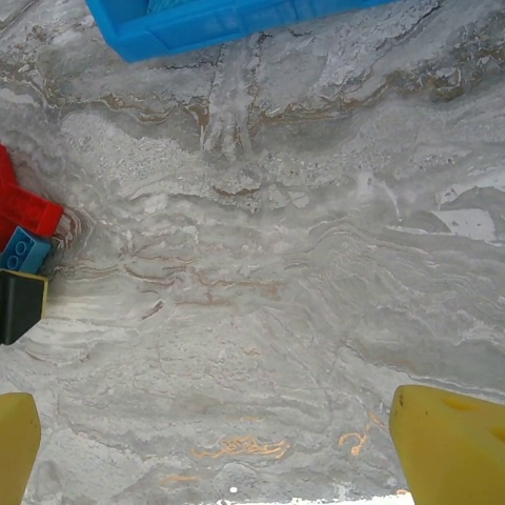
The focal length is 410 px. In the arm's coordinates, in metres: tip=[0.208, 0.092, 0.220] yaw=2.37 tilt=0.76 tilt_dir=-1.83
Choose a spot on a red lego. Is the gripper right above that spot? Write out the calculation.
Red lego: at (17, 207)
Spot straight below the gripper: (344, 358)
Gap right in the image ≈ -0.287 m
Gap up in the image ≈ 0.143 m
Image right, in the arm's axes = (cos(yaw), sin(yaw)) = (cos(2.37), sin(2.37)) = (-0.717, 0.697)
Image up, in the arm's axes = (-sin(yaw), cos(yaw)) = (-0.697, -0.717)
Move = gap right × image right + gap up × image up = -0.287 × (-0.717, 0.697) + 0.143 × (-0.697, -0.717) = (0.106, -0.303) m
Goal = tip + move = (0.208, 0.092) + (0.106, -0.303) = (0.314, -0.211) m
Distance to move = √(0.106² + (-0.303)²) = 0.321 m
Lined up (within 0.02 m)? 0.321 ≥ 0.02, so no
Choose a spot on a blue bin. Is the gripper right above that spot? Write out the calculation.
Blue bin: at (200, 23)
Spot straight below the gripper: (344, 358)
Gap right in the image ≈ -0.076 m
Gap up in the image ≈ 0.250 m
Image right, in the arm's axes = (cos(yaw), sin(yaw)) = (cos(2.37), sin(2.37)) = (-0.717, 0.697)
Image up, in the arm's axes = (-sin(yaw), cos(yaw)) = (-0.697, -0.717)
Move = gap right × image right + gap up × image up = -0.076 × (-0.717, 0.697) + 0.250 × (-0.697, -0.717) = (-0.120, -0.232) m
Goal = tip + move = (0.208, 0.092) + (-0.120, -0.232) = (0.088, -0.140) m
Distance to move = √((-0.120)² + (-0.232)²) = 0.261 m
Lined up (within 0.02 m)? 0.261 ≥ 0.02, so no
